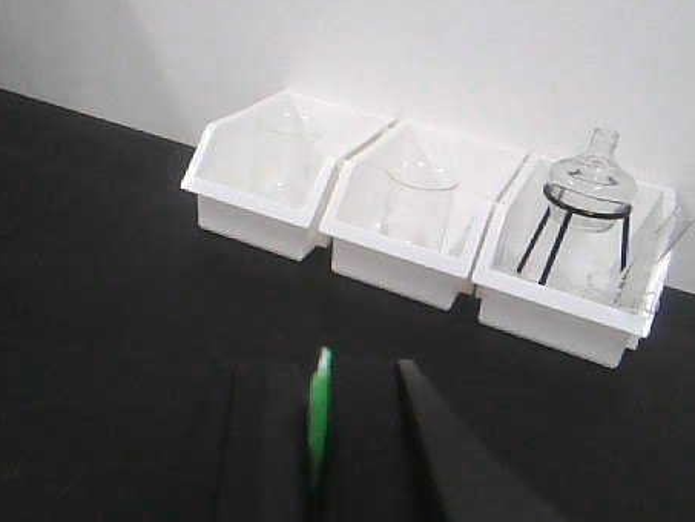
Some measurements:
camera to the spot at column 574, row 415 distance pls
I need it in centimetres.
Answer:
64.0
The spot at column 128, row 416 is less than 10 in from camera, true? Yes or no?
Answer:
no
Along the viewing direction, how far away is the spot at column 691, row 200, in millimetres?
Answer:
829
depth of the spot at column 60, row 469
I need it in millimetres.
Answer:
506
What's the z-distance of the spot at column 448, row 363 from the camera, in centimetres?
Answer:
67.7
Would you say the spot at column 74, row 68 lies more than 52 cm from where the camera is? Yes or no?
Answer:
yes
